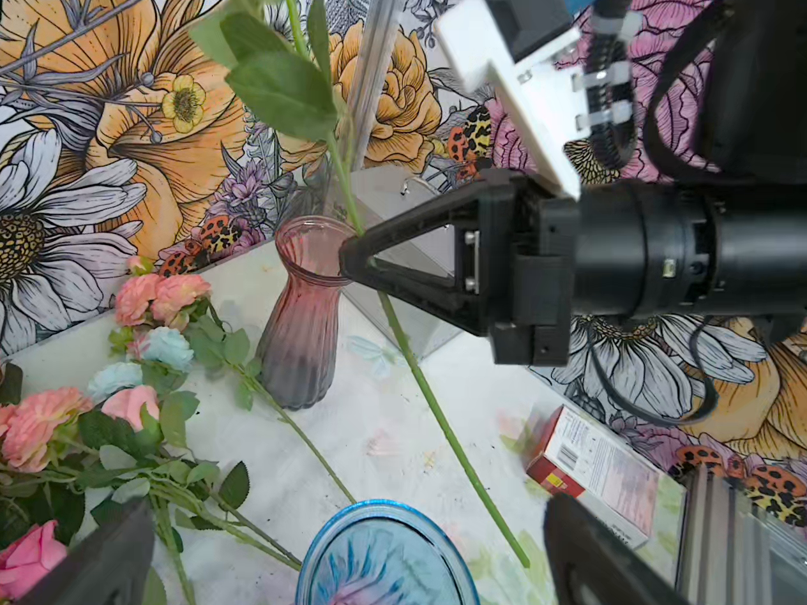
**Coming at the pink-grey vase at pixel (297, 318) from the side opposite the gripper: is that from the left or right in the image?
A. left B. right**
A.

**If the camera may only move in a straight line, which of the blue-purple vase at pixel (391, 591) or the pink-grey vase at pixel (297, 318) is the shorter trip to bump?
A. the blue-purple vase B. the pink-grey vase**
A.

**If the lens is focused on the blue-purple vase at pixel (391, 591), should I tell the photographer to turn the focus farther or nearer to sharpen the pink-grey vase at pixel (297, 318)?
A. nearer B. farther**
B.

